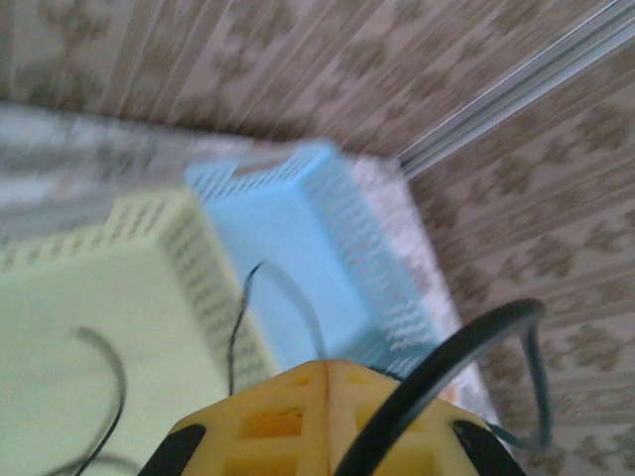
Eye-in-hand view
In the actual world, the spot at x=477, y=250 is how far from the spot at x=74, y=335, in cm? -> approximately 60.1 centimeters
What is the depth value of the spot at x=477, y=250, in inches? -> approximately 26.5 inches
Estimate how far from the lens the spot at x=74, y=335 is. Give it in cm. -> approximately 29.9 centimeters
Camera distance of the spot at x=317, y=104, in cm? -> approximately 50.7 centimeters
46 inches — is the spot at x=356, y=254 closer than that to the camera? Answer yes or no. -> yes
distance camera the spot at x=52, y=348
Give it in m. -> approximately 0.287 meters
